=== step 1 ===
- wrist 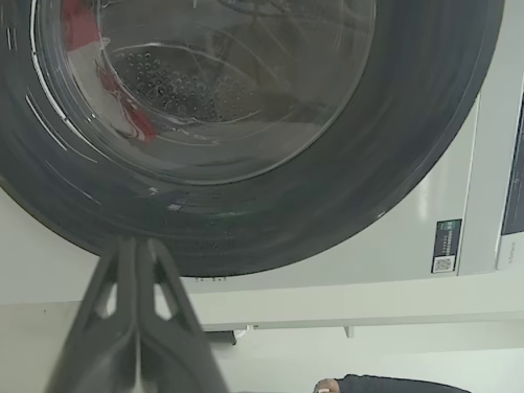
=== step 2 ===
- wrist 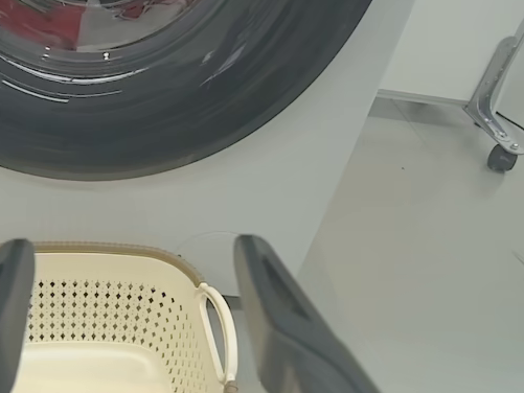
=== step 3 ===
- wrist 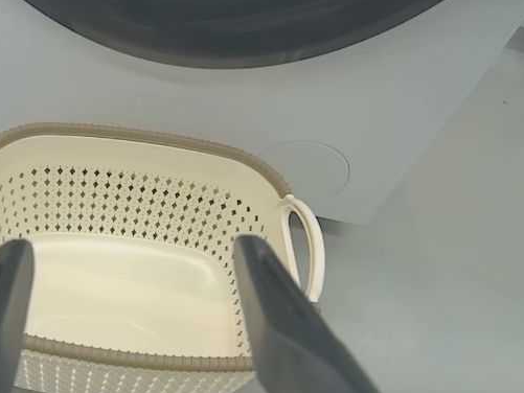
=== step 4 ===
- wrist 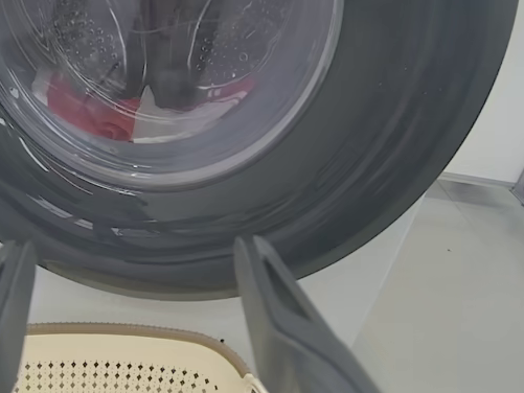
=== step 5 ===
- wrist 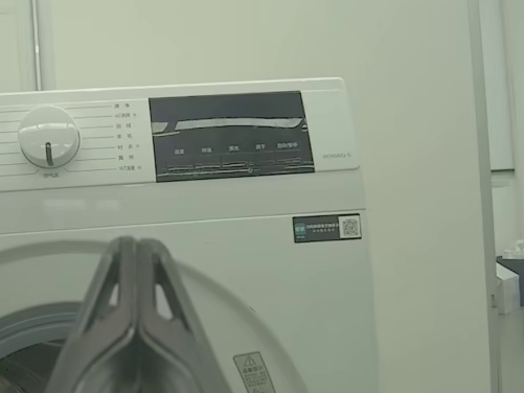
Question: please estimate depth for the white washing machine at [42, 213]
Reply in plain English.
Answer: In this image, the depth of the white washing machine at [42, 213] is roughly 40.4 cm.

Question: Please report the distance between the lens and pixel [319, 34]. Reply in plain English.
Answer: The range from the camera to pixel [319, 34] is 105.4 cm.

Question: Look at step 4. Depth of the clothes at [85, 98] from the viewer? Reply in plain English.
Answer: The estimated depth of the clothes at [85, 98] from the camera is 46.4 cm.

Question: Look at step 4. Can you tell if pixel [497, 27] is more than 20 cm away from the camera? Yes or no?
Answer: Yes.

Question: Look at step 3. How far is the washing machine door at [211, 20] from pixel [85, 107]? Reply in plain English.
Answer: The 3D distance between the washing machine door at [211, 20] and pixel [85, 107] comes to 17.5 cm.

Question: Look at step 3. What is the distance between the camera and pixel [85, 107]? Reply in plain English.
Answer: The depth of pixel [85, 107] is 47.4 cm.

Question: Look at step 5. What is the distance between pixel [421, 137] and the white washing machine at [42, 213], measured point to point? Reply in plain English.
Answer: The vector from pixel [421, 137] to the white washing machine at [42, 213] has a length of 88.2 cm.

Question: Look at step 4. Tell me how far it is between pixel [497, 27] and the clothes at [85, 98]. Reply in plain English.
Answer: The vector from pixel [497, 27] to the clothes at [85, 98] has a length of 32.6 cm.

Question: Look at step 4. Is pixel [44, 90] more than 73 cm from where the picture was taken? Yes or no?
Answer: No.

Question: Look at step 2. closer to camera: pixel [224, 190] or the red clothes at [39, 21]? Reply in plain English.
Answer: Of the two, pixel [224, 190] and the red clothes at [39, 21], the one nearest the camera is the red clothes at [39, 21].

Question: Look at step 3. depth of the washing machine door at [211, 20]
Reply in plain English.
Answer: The washing machine door at [211, 20] is at a depth of 36.8 cm.

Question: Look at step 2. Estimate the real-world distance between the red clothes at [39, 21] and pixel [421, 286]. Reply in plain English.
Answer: Measured point to point, the red clothes at [39, 21] and pixel [421, 286] are 62.4 cm apart.

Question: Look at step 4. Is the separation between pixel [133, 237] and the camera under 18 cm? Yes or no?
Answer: No.

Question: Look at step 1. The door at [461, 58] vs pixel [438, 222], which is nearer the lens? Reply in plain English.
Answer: Of pixel [438, 222] and the door at [461, 58], the one nearer the lens is the door at [461, 58].

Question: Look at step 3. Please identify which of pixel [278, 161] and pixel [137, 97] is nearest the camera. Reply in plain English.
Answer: From the camera's viewpoint, the closer of pixel [278, 161] and pixel [137, 97] is pixel [137, 97].

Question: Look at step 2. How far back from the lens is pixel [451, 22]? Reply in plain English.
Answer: From the lens, pixel [451, 22] is about 110.0 cm away.

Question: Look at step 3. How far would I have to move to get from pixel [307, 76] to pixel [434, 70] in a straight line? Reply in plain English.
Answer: The distance of pixel [307, 76] from pixel [434, 70] is about 10.1 cm.

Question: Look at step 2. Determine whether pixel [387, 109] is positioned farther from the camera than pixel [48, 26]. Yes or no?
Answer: Yes.

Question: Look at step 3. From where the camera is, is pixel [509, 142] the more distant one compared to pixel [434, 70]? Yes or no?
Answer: Yes.

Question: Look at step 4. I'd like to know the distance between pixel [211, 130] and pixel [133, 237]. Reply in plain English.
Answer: The 3D distance between pixel [211, 130] and pixel [133, 237] comes to 12.3 cm.

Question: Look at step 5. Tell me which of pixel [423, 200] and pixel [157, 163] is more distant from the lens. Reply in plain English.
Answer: Of the pair pixel [423, 200] and pixel [157, 163], the one farther out is pixel [423, 200].

